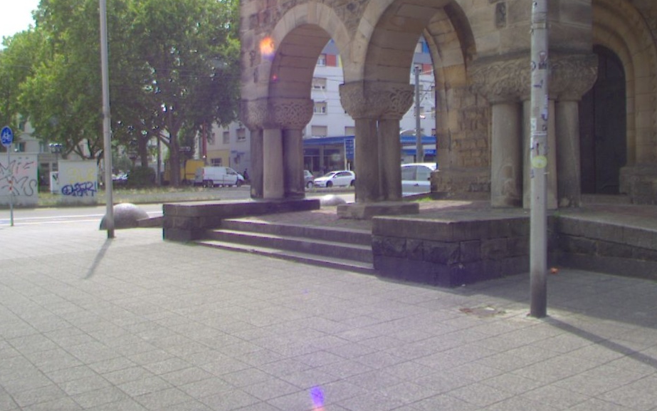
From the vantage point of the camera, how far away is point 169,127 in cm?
6229

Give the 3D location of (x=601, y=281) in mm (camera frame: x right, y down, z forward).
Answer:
(2839, 764, 7571)

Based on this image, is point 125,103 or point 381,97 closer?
point 381,97

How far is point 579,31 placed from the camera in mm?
8616

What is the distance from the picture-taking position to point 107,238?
43.7 feet

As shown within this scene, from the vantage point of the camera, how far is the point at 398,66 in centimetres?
1121

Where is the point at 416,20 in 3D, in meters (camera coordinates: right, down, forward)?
(1.35, -2.76, 10.85)

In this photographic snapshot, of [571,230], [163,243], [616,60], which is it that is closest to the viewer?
[571,230]

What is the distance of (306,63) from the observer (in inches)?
523

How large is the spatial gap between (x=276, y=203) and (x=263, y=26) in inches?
127

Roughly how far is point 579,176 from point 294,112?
602 cm

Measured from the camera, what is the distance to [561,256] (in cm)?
822

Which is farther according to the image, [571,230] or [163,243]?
[163,243]

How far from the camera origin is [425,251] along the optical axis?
757 centimetres

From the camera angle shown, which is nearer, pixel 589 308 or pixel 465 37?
pixel 589 308

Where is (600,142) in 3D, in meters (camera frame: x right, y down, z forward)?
(5.55, -1.25, 14.71)

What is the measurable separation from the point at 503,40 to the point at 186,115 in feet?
171

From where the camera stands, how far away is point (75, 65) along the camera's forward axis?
57727mm

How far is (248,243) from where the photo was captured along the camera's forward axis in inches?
436

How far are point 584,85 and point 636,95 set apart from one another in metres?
5.50

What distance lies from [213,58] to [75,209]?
31.8 meters

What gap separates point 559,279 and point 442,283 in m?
1.35

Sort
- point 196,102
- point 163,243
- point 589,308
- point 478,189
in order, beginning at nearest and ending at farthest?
point 589,308 < point 163,243 < point 478,189 < point 196,102
